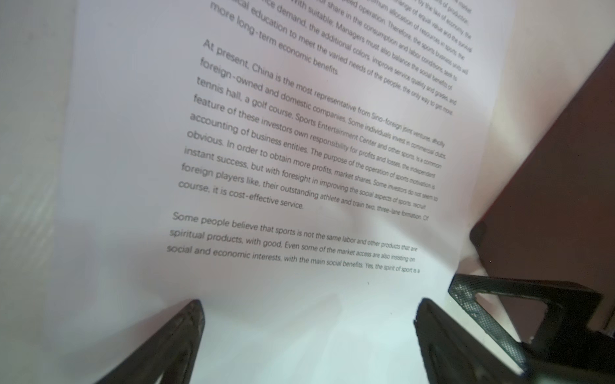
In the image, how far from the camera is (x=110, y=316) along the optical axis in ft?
0.288

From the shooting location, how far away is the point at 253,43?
0.094 meters

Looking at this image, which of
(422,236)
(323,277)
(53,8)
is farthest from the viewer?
(422,236)

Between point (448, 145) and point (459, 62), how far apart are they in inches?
1.90

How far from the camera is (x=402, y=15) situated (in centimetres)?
11.8

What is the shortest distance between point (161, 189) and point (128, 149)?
0.058 ft

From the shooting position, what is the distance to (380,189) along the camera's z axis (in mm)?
127

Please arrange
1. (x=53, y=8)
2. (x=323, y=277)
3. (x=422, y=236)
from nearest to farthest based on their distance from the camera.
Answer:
(x=53, y=8) → (x=323, y=277) → (x=422, y=236)

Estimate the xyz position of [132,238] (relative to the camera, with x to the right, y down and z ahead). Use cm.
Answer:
(-6.9, 1.7, 8.7)

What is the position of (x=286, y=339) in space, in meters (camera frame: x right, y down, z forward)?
(-0.011, 0.073, 0.117)

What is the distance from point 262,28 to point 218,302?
0.382ft

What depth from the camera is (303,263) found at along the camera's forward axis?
11.5cm

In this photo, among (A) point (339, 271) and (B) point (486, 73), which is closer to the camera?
(A) point (339, 271)

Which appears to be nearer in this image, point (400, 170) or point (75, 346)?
point (75, 346)

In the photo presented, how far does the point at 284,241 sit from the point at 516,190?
189 mm

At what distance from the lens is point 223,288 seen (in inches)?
4.02

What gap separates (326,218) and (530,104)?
7.30 inches

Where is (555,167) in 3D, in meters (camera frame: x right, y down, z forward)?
(0.215, -0.019, 0.190)

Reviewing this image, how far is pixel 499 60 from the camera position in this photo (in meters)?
0.150

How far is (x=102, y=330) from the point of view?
3.44 inches

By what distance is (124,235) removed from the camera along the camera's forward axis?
8.6 centimetres

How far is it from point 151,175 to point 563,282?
248 mm

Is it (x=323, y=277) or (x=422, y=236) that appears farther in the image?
(x=422, y=236)
